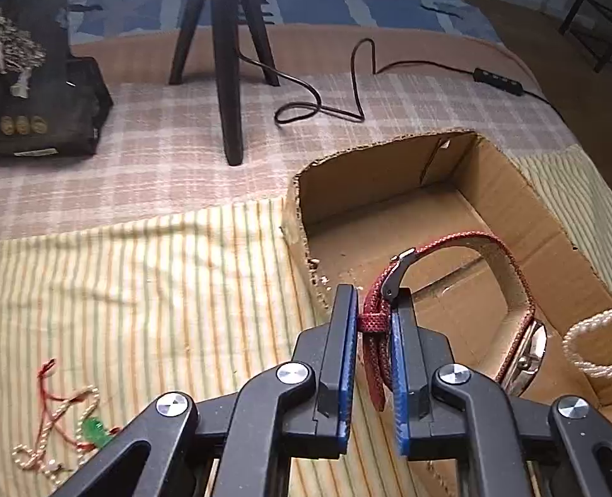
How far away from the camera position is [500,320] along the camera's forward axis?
26.3 centimetres

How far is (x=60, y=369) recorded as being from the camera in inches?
8.44

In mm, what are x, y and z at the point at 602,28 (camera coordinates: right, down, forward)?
(1711, -1268, 1510)

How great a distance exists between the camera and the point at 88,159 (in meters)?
0.297

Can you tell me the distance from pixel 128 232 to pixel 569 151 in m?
0.466

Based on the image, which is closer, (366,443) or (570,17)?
(366,443)

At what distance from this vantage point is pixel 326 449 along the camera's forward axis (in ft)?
0.233

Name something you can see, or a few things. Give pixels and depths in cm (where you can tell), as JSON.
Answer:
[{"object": "tripod", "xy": [228, 54], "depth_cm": 26.5}, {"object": "black bag", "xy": [0, 79]}, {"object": "green pendant", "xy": [96, 432], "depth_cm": 20.0}, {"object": "open cardboard box", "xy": [388, 152], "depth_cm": 26.2}, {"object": "wristwatch", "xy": [532, 357], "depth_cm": 10.9}]

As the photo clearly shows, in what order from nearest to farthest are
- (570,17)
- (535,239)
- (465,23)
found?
(535,239) → (465,23) → (570,17)

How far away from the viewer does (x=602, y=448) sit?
1.92 inches

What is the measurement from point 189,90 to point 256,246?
191 mm

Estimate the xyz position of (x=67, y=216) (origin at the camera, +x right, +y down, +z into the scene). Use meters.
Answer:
(-0.192, -0.018, 0.268)

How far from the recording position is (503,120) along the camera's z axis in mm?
395

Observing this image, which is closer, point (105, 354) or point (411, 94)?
point (105, 354)

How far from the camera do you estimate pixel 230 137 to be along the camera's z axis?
31.2 centimetres

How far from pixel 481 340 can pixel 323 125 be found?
233 mm

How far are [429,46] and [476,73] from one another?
76 mm

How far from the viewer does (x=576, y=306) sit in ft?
0.787
